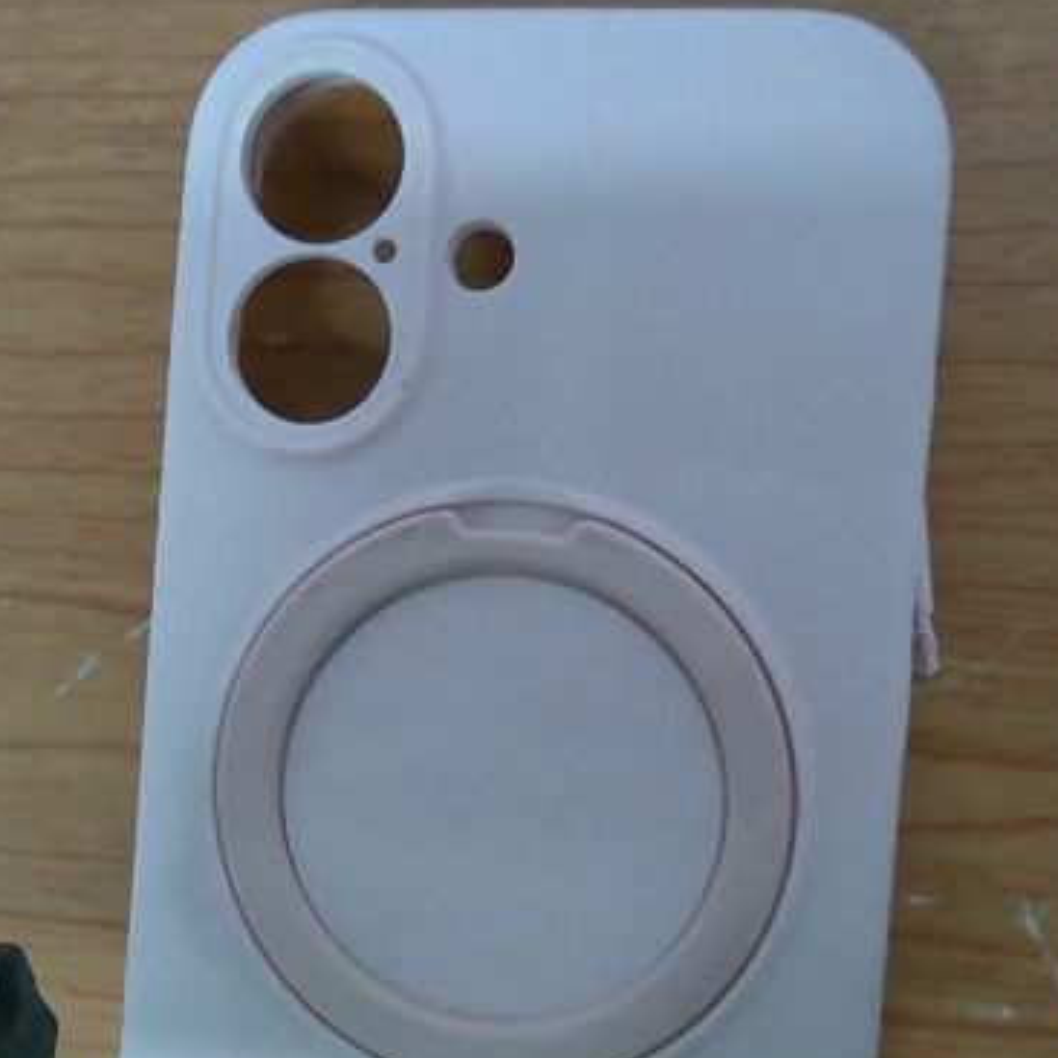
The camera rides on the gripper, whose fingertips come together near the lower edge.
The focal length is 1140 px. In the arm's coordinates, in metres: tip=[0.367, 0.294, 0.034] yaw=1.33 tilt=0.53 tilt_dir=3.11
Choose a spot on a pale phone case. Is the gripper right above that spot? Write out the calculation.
Pale phone case: at (533, 646)
Spot straight below the gripper: (617, 978)
Gap right in the picture ≈ -0.008 m
Gap up in the picture ≈ 0.032 m
Picture right, in the arm's axes = (cos(yaw), sin(yaw)) = (cos(1.33), sin(1.33)) = (0.238, 0.971)
Picture up, in the arm's axes = (-sin(yaw), cos(yaw)) = (-0.971, 0.238)
Move = gap right × picture right + gap up × picture up = -0.008 × (0.238, 0.971) + 0.032 × (-0.971, 0.238) = (-0.033, 0.000) m
New position = tip + move = (0.367, 0.294) + (-0.033, 0.000) = (0.334, 0.294) m
Distance to move = √((-0.033)² + 0.000²) = 0.033 m
Lined up (within 0.02 m)? 0.033 ≥ 0.02, so no
